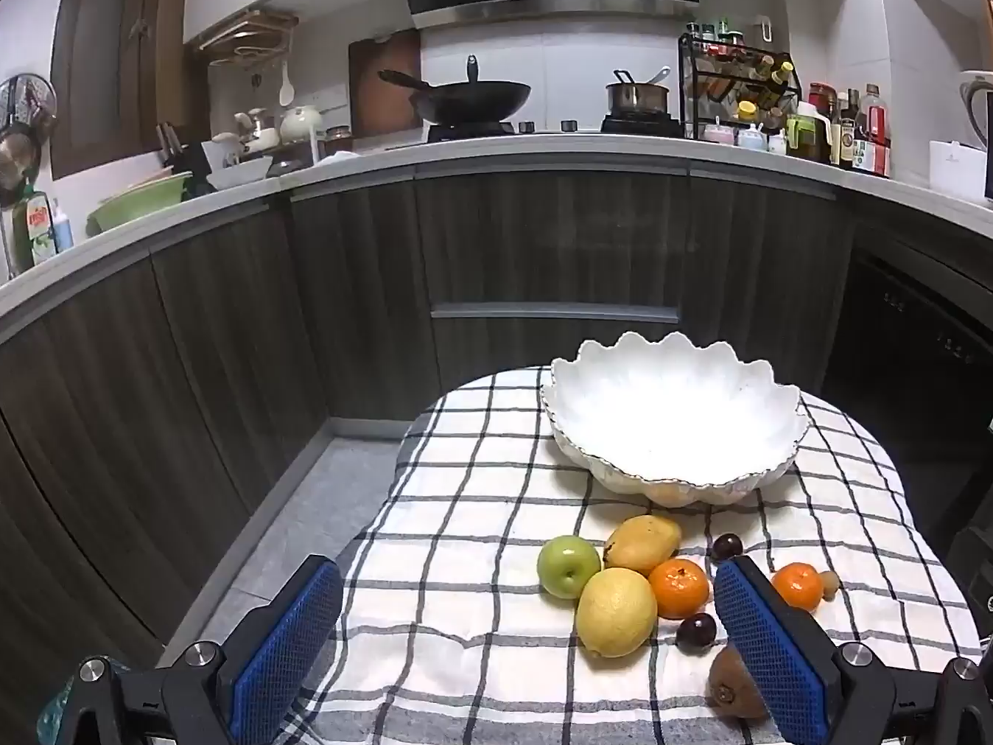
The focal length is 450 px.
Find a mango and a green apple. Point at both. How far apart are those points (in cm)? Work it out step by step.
Mango: at (642, 542), depth ≈ 33.5 cm
Green apple: at (569, 564), depth ≈ 31.5 cm
Difference across the image ≈ 6.0 cm
Depth difference = 33.5 - 31.5 = 2.0 cm
Distance = √(difference across the image² + depth difference²) = √(6.0² + 2.0²) = 6.3 cm
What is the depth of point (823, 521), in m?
0.375
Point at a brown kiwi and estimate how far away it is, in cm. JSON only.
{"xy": [734, 684], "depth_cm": 22.2}
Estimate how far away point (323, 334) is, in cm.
113.7
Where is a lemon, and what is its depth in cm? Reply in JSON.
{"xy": [616, 612], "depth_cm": 26.9}
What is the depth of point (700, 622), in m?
0.282
